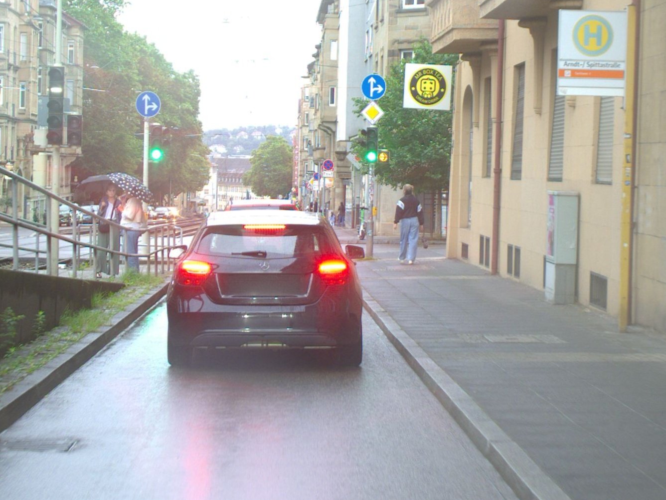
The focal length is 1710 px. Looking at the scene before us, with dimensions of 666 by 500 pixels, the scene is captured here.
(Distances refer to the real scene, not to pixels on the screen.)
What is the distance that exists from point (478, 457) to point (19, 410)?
3.09m

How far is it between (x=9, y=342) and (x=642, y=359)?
5.80m

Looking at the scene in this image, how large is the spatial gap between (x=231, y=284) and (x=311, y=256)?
744mm

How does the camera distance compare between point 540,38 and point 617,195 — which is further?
point 540,38

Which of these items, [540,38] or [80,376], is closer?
[80,376]

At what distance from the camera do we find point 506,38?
31371mm

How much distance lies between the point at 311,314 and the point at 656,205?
590 centimetres

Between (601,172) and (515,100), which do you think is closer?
(601,172)

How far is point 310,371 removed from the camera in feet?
48.9

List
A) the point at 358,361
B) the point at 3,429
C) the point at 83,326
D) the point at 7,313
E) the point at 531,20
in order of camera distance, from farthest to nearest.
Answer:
the point at 531,20
the point at 83,326
the point at 358,361
the point at 7,313
the point at 3,429

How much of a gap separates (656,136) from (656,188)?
0.59 m

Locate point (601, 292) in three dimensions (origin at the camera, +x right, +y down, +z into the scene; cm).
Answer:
(351, 54, 2238)

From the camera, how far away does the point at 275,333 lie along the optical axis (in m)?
14.7

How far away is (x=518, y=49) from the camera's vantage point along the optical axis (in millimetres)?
31138

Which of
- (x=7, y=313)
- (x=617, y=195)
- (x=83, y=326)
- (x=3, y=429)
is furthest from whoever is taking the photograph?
(x=617, y=195)

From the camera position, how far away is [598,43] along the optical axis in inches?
719

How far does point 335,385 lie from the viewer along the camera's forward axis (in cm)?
1429

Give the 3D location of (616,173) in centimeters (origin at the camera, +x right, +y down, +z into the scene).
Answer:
(363, -98, 2193)

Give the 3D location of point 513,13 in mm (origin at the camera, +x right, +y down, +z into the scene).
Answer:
(2719, -3541, 25737)

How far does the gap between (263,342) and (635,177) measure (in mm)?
7159

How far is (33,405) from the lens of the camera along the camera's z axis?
11.8 meters

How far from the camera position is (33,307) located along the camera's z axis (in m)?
15.1

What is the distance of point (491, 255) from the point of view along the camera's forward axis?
3500cm
